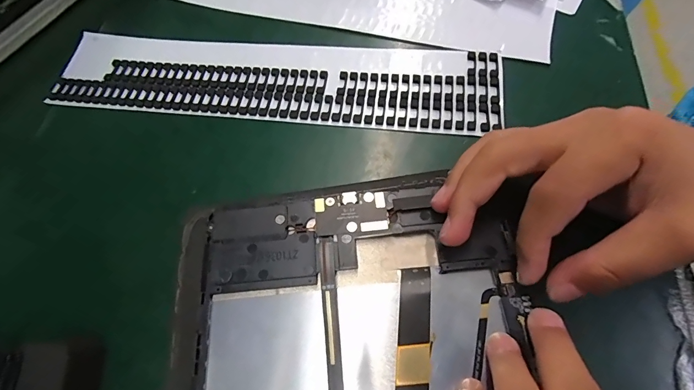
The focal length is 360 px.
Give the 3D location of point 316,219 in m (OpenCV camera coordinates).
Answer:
(-0.015, 0.012, 0.181)

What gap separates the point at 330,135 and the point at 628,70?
0.190 m

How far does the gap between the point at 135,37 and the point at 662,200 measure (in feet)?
1.106

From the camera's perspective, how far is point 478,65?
0.231 meters

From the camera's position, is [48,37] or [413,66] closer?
[413,66]

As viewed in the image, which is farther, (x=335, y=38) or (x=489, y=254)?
(x=335, y=38)

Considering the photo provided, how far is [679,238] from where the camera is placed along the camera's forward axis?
0.126m

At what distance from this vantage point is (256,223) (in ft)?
0.596

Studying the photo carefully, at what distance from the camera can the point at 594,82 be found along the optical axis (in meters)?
0.224

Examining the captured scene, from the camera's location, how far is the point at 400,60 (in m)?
0.241

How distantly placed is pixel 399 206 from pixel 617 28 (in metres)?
0.201

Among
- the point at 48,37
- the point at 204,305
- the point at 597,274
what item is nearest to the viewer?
the point at 597,274

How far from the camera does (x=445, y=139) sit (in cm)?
21.5

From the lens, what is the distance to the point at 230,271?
172 mm

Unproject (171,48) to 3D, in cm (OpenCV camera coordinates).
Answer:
(-13.2, -11.1, 27.0)

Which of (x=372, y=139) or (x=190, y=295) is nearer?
(x=190, y=295)

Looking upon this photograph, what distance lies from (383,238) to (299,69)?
13.8 cm

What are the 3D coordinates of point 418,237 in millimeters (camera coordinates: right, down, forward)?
(35, 21, 175)

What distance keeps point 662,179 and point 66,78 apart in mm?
355

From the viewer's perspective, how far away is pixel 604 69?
0.226m

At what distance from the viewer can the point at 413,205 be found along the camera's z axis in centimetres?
18.1

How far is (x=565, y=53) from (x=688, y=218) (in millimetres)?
149

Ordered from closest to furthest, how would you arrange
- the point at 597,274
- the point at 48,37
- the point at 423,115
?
the point at 597,274 → the point at 423,115 → the point at 48,37
